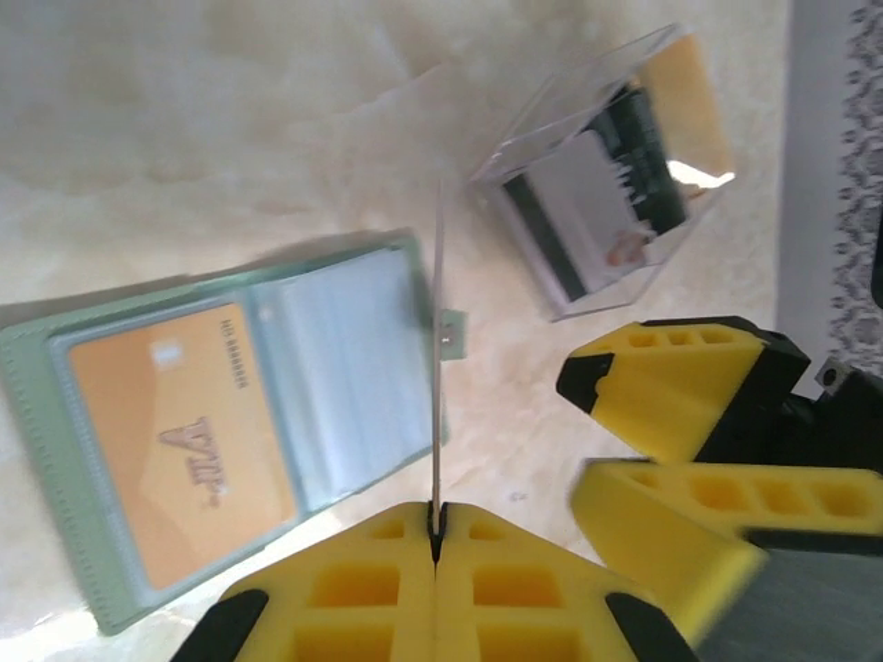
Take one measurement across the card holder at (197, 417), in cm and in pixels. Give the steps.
Physical span ≈ 10.0 cm
Opposite edges: (202, 281), (269, 541)
Span in the image = sqrt((269 - 202)^2 + (541 - 281)^2) = 268 px
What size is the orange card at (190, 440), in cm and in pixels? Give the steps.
Physical span ≈ 8.6 cm
Opposite edges: (152, 324), (228, 553)
Span in the image = sqrt((228 - 152)^2 + (553 - 324)^2) = 241 px
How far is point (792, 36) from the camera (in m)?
0.597
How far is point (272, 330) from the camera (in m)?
0.199
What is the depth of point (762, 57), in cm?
50.3
